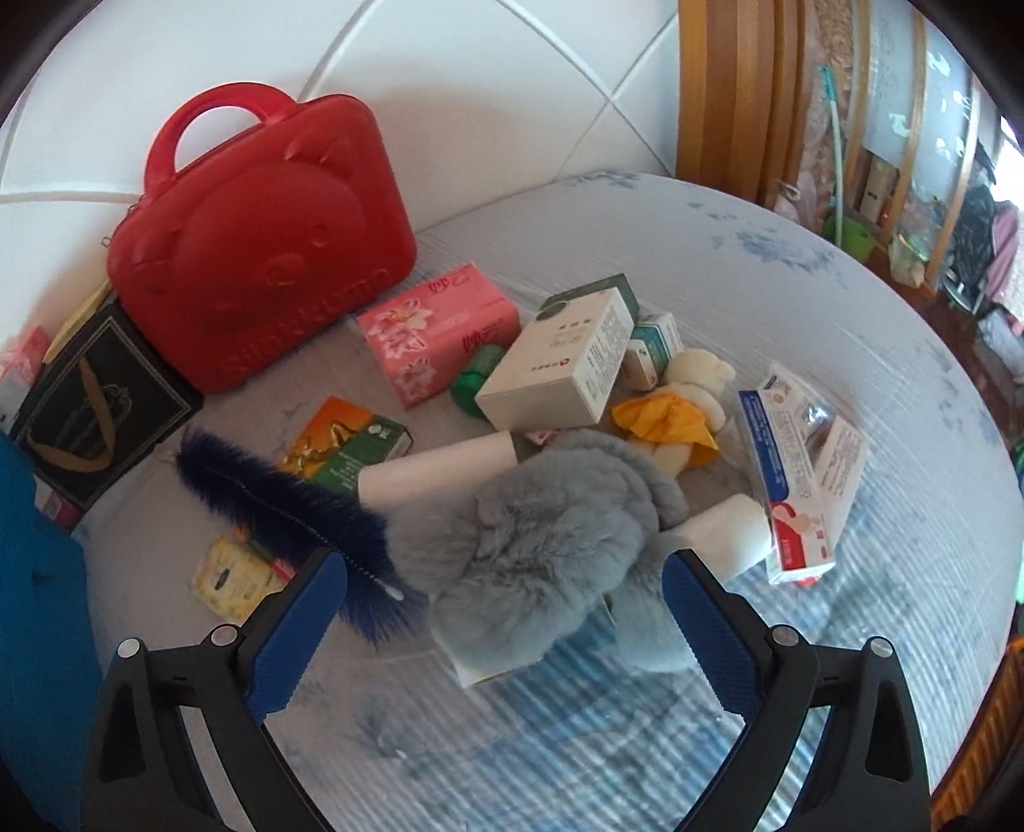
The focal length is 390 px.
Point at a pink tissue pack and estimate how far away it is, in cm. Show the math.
Position in the image: (424, 333)
Endpoints: (379, 364), (505, 296)
Span in the image = √((505 − 379)² + (364 − 296)²) = 143 px
Real span ≈ 11.3 cm
Distance = focal length × real span ÷ span in the image = 390 × 11.3 ÷ 143 = 30.8 cm
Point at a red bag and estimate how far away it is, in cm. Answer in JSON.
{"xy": [240, 252], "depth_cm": 25.5}
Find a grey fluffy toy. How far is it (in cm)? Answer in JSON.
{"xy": [517, 561], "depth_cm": 13.9}
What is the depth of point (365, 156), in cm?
27.3
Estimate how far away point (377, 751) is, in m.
0.178
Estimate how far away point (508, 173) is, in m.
0.516
